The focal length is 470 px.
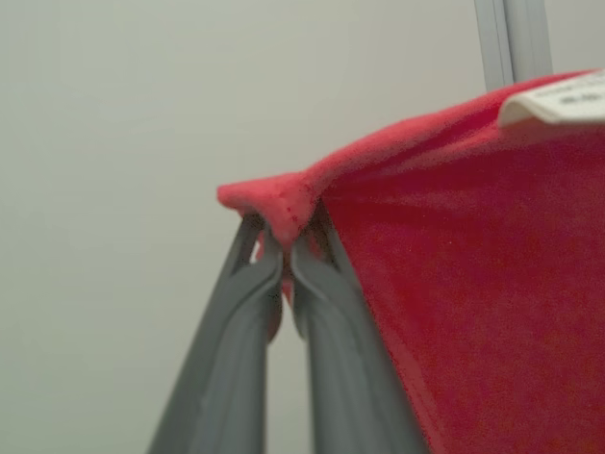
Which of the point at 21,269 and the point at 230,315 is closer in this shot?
the point at 230,315

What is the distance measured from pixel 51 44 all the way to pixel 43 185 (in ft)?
0.442

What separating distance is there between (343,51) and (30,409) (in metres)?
0.473

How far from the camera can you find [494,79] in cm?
46.9

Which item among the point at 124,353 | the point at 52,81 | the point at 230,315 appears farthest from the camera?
the point at 124,353

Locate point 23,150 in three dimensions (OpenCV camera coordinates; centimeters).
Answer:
(-26.7, -7.3, 43.8)

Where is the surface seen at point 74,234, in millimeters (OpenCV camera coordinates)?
(-221, 6, 456)

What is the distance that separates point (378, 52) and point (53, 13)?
31.6cm

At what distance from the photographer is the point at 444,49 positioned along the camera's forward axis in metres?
0.458

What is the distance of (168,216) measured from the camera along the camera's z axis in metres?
0.464

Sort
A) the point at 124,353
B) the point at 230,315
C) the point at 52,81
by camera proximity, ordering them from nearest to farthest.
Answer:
the point at 230,315
the point at 52,81
the point at 124,353

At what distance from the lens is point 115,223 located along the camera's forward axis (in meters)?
0.459

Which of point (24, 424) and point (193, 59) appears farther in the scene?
point (24, 424)

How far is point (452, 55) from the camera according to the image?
0.459 metres

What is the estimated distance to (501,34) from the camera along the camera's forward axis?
466 mm

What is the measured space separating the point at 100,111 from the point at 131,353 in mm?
240

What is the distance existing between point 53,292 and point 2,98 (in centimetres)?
19.3

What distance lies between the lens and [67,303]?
46.7cm

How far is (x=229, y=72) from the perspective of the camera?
447 mm

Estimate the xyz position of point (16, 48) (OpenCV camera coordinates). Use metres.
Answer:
(-0.271, -0.168, 0.421)

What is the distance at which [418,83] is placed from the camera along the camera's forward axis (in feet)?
1.518

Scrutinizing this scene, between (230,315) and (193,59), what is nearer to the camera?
(230,315)

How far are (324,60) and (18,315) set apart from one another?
39.0 cm
